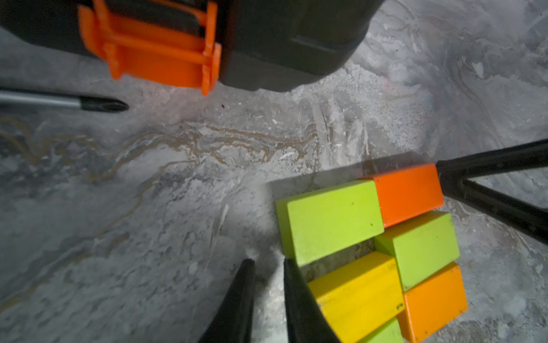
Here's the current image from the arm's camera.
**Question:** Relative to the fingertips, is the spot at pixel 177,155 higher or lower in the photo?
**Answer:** higher

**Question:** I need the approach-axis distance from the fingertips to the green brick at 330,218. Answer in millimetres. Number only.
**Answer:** 14

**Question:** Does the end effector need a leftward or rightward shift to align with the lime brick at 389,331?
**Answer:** right

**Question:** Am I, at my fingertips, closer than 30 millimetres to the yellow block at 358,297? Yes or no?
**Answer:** no

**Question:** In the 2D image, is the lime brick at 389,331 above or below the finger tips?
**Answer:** below

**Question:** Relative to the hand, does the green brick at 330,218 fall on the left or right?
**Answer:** right

